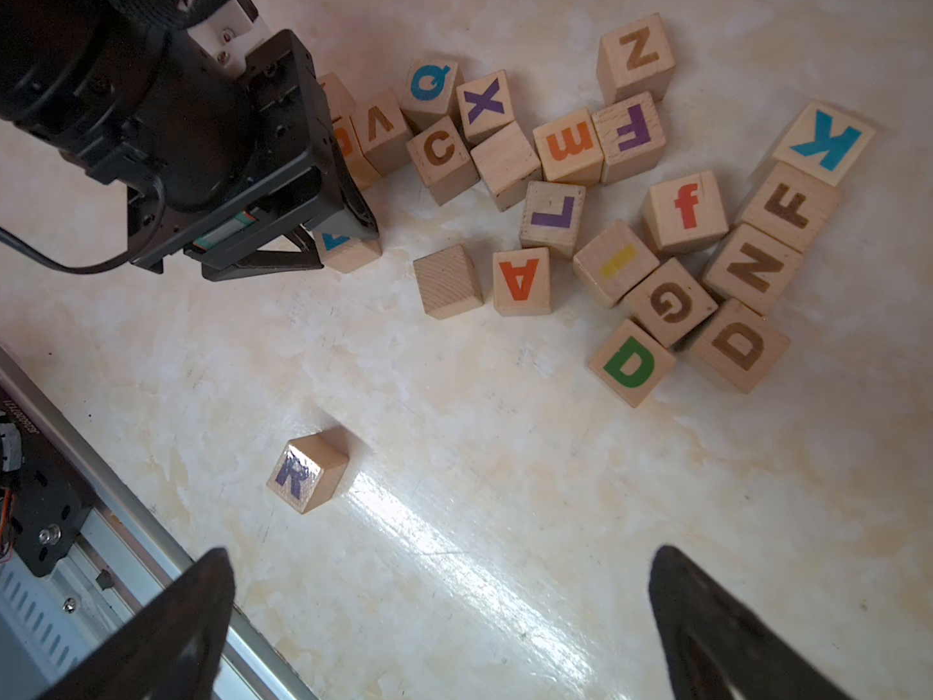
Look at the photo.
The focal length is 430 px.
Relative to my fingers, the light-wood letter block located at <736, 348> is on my right.
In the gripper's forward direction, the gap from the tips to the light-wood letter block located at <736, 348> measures 0.11 m.
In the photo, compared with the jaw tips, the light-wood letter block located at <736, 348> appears higher.
